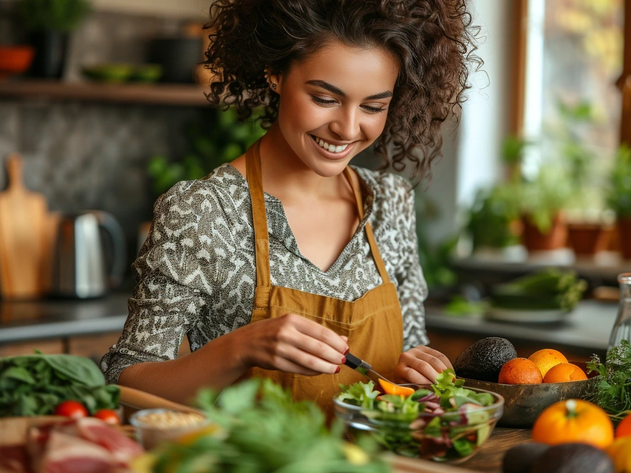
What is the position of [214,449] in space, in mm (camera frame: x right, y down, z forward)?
(-82, 173, 705)

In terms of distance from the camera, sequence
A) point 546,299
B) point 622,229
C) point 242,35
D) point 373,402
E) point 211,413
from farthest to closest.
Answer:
point 622,229, point 546,299, point 242,35, point 373,402, point 211,413

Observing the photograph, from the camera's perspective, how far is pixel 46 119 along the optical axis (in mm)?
3519

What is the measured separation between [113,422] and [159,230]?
54cm

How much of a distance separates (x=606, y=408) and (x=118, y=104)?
293 cm

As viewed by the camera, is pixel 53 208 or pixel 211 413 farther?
pixel 53 208

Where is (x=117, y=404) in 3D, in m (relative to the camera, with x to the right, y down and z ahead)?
(-0.25, 0.21, 1.10)

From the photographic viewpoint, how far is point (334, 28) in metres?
1.49

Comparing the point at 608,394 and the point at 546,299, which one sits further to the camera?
the point at 546,299

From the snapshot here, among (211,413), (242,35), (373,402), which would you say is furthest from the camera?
(242,35)

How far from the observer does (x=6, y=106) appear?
342 cm

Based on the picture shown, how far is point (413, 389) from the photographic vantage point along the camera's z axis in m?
1.22

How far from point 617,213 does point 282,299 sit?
91.5 inches

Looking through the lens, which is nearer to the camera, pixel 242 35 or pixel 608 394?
pixel 608 394

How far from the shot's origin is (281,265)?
161cm

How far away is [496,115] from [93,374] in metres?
3.18

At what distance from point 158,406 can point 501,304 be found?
2.11 meters

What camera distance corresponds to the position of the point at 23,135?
3.46m

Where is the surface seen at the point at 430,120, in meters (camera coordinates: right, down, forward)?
(0.23, -0.24, 1.76)

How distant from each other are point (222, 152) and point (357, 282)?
7.54ft

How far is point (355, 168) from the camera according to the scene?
1.88 m

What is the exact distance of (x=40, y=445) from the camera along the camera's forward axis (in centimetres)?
87

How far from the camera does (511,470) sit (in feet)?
3.13
